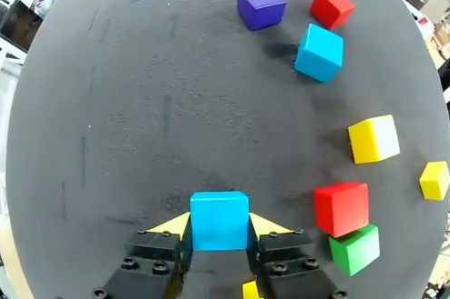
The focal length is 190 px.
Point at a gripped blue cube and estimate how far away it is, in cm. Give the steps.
Location: (219, 221)
Edges: (190, 221), (249, 221)
Span in the image = 249 − 190 = 59 px
True span ≈ 3.1 cm
Distance = focal length × true span ÷ span in the image = 190 × 3.1 ÷ 59 = 10.0 cm
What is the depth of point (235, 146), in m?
0.138
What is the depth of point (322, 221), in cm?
11.5
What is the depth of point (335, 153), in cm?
13.2
